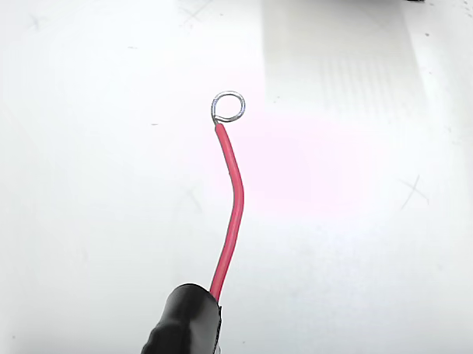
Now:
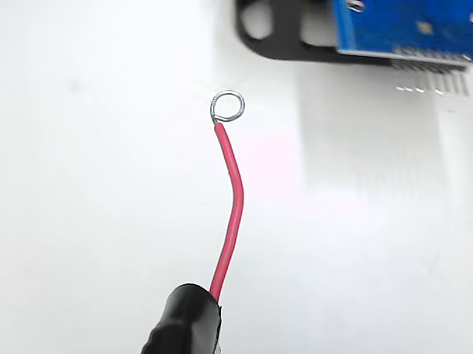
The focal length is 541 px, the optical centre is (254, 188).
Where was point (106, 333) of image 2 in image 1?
[58, 260]
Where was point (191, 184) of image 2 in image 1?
[157, 105]
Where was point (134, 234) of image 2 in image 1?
[94, 155]
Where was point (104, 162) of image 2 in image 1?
[68, 88]
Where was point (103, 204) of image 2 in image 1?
[63, 128]
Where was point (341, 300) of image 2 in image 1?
[318, 222]
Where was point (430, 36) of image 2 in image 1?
out of view
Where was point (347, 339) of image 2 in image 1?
[327, 266]
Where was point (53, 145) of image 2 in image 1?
[18, 75]
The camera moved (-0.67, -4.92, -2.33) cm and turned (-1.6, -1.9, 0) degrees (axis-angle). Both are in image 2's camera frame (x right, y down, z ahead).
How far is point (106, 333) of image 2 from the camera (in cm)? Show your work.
In image 1: (58, 260)
Lens distortion: too large to triangulate
Estimated depth ≈ 26.4 cm
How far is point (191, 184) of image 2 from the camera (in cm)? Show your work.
In image 1: (157, 105)
Lens distortion: small
With the camera's turn undone = (157, 105) rotated by (1.6, 1.9, 0) degrees = (175, 90)
Parallax in y = 90 − 184 = -94 px
Pixels from centre = 90 − 188 = -98 px
Depth = (focal length × move down − pixels from centre × move ahead) ÷ parallax = (541 × (-4.92) − (-98) × (-2.33)) ÷ (-94) = (-2661.72 − 228.34) ÷ (-94) = -2890.06 ÷ (-94) = 30.7 cm
